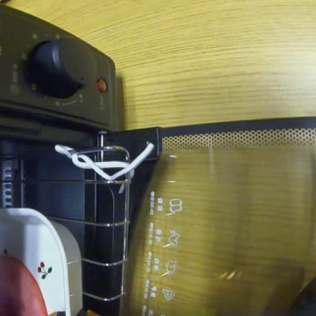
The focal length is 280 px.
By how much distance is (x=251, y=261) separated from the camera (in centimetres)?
15.7

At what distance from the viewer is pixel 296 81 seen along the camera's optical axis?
16.8 cm

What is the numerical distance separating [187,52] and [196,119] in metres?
0.07

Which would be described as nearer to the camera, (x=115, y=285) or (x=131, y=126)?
(x=115, y=285)

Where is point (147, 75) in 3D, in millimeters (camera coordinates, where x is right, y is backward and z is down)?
(-5, -219, -76)

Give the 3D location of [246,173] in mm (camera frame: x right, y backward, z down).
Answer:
(57, -174, 9)

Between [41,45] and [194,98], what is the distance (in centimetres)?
10.9

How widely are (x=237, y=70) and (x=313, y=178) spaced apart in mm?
96

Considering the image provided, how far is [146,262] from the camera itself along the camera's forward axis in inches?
7.19

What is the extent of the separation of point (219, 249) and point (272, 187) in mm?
56

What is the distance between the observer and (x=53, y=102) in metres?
0.14

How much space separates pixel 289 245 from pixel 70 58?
0.18 meters

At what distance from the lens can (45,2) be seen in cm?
30.9

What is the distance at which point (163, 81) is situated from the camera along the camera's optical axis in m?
0.21

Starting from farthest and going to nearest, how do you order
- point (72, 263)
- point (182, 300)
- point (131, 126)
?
point (131, 126)
point (182, 300)
point (72, 263)

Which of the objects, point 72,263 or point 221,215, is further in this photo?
point 221,215

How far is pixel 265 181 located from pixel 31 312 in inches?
6.93

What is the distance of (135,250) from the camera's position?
0.616 ft

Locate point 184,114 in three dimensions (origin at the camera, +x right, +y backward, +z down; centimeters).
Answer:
(2.0, -19.9, -3.5)

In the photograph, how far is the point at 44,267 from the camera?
0.14m

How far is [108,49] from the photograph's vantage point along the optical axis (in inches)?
9.56

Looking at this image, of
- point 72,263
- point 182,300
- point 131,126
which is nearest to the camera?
point 72,263

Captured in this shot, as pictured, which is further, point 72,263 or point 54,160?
point 54,160
